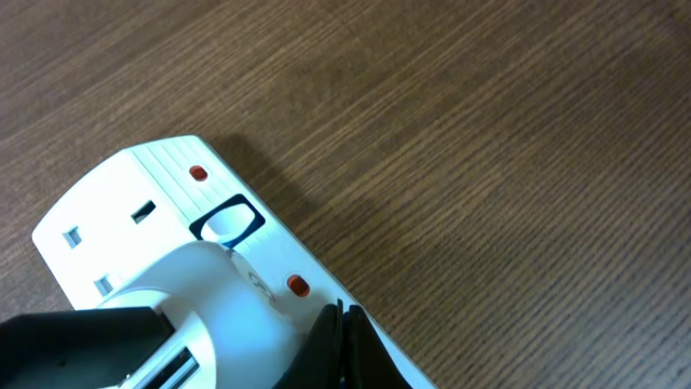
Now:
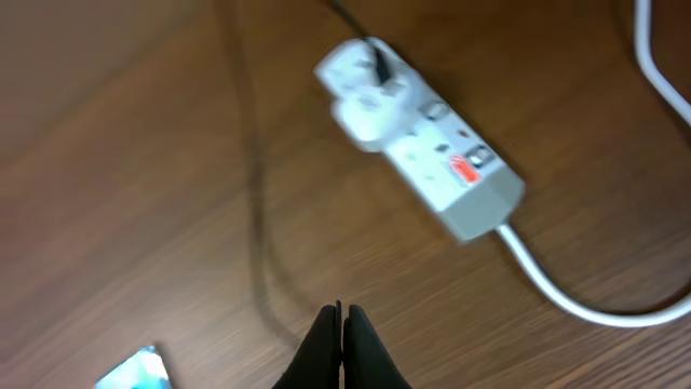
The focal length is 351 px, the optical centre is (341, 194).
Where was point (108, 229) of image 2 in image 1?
out of view
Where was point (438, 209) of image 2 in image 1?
out of view
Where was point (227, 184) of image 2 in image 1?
out of view
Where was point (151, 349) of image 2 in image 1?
out of view
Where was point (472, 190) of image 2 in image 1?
out of view
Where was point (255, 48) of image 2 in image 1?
out of view
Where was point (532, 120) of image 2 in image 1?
[593, 334]
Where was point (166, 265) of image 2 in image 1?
out of view
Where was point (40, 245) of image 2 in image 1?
out of view
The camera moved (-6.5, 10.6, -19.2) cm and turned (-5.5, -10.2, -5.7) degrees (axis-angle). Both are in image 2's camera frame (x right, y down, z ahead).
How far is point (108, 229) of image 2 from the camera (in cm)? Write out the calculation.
In image 1: out of view, so can't triangulate
Depth ≈ 38.0 cm
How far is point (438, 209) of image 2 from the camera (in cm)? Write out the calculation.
In image 1: out of view, so can't triangulate
Depth ≈ 27.3 cm
